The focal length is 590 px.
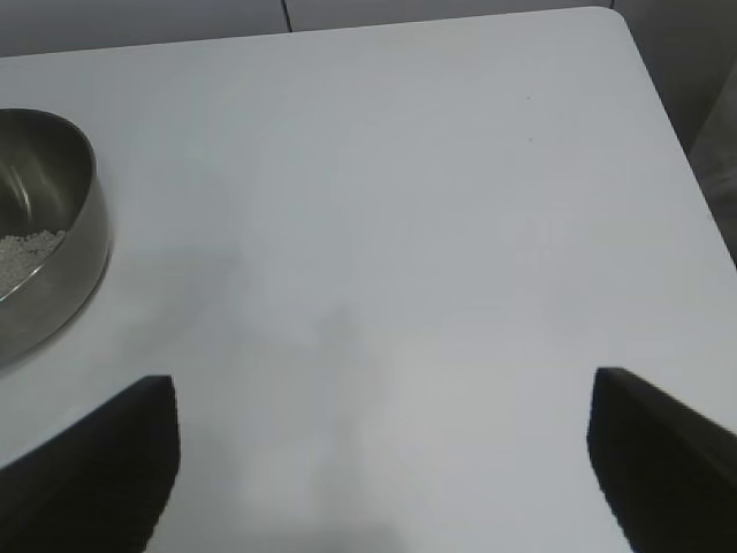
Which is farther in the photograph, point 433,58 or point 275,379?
point 433,58

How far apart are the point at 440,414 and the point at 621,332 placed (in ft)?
0.435

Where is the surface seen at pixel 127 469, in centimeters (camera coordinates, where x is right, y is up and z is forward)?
(-4.1, -3.5, 10.0)

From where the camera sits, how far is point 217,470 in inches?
13.34

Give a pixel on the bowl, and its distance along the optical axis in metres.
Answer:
(48, 226), 0.468 metres

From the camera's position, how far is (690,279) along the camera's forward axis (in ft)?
1.338

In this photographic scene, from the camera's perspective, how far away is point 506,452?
0.339m

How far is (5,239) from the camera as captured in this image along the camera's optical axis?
1.512 ft

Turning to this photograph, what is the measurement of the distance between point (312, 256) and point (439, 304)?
10.2cm

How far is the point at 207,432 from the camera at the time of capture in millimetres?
354

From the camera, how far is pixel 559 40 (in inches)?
23.03

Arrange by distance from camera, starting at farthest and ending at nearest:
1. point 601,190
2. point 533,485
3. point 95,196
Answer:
point 601,190
point 95,196
point 533,485

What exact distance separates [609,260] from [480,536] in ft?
0.702

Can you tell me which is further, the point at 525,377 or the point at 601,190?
the point at 601,190

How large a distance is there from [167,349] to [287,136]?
223 millimetres

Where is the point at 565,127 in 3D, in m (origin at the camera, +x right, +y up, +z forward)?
(0.166, 0.117, 0.509)

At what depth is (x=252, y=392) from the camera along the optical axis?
37.0 centimetres

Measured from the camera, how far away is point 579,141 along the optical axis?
1.633 feet
